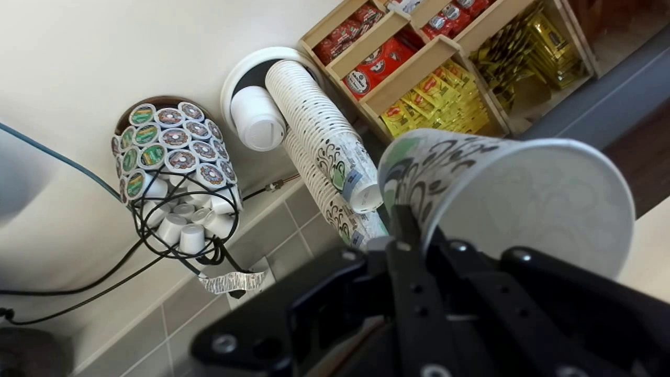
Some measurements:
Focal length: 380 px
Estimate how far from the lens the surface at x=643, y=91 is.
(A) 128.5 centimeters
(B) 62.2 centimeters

(B) 62.2 centimeters

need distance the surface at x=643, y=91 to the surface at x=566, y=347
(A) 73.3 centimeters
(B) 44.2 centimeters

(A) 73.3 centimeters

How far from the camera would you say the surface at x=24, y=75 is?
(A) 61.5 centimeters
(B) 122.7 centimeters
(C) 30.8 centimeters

(A) 61.5 centimeters

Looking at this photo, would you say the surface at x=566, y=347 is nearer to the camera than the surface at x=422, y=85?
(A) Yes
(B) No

(A) Yes

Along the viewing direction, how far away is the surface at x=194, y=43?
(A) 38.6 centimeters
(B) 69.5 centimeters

(B) 69.5 centimeters

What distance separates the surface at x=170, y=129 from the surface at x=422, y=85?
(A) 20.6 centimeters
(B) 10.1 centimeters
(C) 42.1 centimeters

(C) 42.1 centimeters

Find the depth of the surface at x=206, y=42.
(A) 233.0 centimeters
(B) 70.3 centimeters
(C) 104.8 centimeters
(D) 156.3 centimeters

(B) 70.3 centimeters

